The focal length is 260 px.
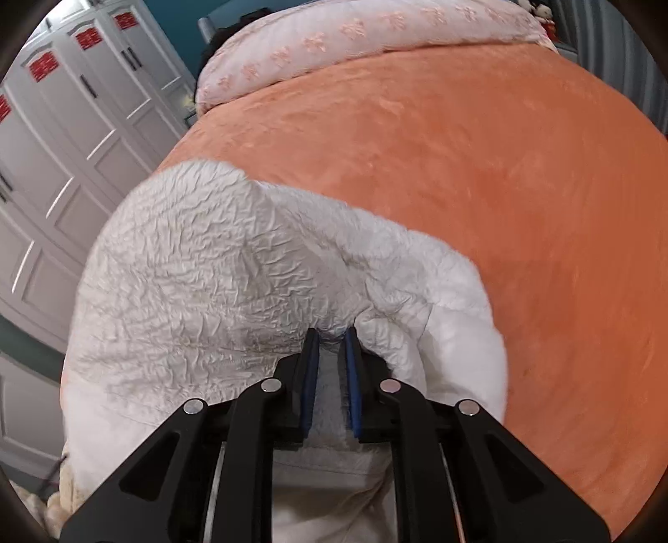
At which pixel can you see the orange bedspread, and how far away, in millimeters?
(480, 175), 247 millimeters

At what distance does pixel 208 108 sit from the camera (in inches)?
39.48

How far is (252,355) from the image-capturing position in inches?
4.35

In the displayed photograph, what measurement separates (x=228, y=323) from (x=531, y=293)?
21.4 cm

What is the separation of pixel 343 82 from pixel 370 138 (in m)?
0.368

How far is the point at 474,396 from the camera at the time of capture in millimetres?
86

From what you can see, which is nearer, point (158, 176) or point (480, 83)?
point (158, 176)

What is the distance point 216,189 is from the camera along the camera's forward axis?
105 mm

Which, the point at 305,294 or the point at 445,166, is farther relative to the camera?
the point at 445,166

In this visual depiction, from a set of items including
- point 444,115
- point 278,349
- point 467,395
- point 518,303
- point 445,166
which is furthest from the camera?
point 444,115

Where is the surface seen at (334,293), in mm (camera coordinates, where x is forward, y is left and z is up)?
(118, -1, -9)

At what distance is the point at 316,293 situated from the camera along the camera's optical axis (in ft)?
0.379

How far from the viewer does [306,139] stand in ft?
1.351

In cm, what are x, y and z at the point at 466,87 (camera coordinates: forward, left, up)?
(37.1, -27.3, 37.7)

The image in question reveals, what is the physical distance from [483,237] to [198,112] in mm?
1483

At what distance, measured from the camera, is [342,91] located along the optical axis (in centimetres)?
50.6

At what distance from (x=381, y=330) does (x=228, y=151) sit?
584 millimetres

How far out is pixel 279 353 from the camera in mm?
114

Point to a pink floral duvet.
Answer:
(367,37)
